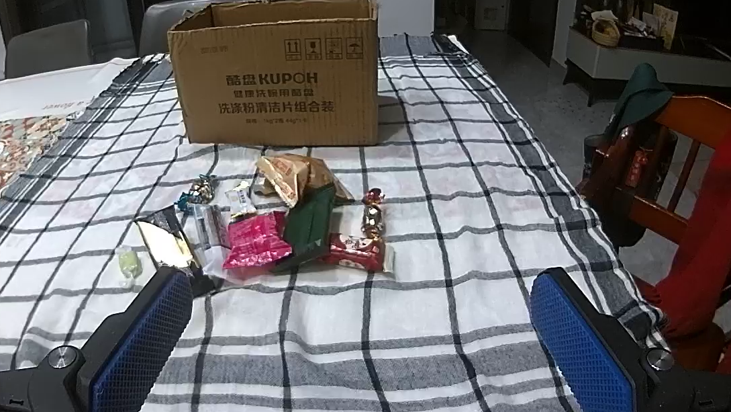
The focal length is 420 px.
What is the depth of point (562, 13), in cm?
250.0
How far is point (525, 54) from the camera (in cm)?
300.5
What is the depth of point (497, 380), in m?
0.222
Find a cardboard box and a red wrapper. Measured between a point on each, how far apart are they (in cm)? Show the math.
Cardboard box: at (282, 70), depth ~ 42.7 cm
Red wrapper: at (356, 252), depth ~ 31.0 cm
Gap across the image ~ 18.0 cm
Depth gap = 42.7 - 31.0 = 11.7 cm
Straight-line distance = sqrt(gap across the image**2 + depth gap**2) = sqrt(18.0**2 + 11.7**2) = 21.5 cm
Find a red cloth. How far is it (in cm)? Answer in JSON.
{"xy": [699, 276], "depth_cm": 39.0}
